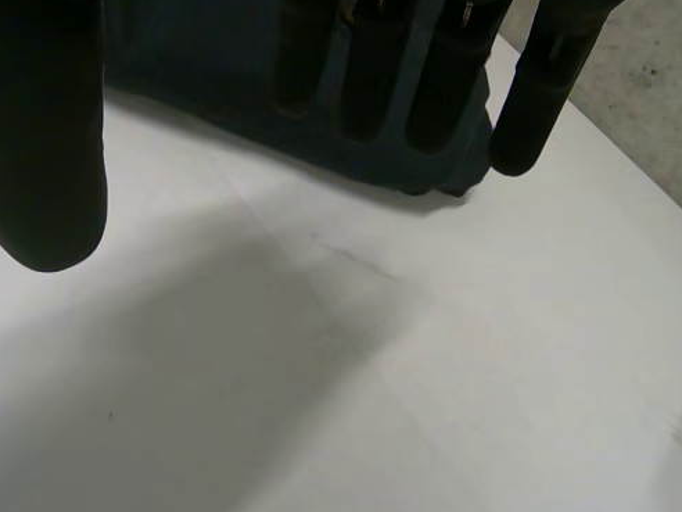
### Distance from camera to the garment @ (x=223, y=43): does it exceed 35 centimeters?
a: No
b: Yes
a

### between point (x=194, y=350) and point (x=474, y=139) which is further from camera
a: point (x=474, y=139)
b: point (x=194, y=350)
a

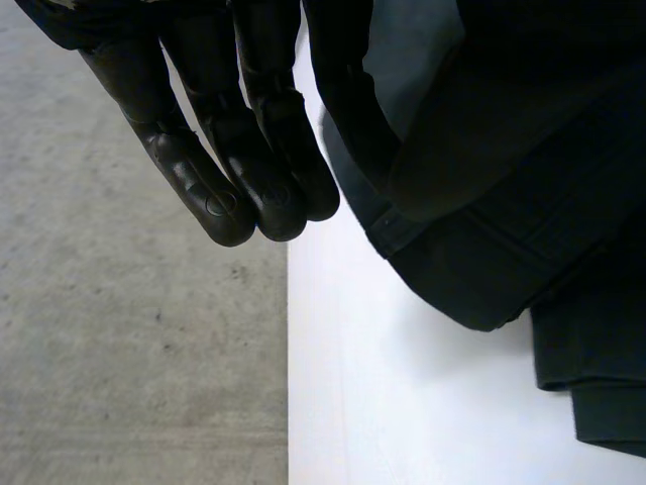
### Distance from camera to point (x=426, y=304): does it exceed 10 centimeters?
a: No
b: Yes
b

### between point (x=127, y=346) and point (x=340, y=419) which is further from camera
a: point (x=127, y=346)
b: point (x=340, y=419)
a

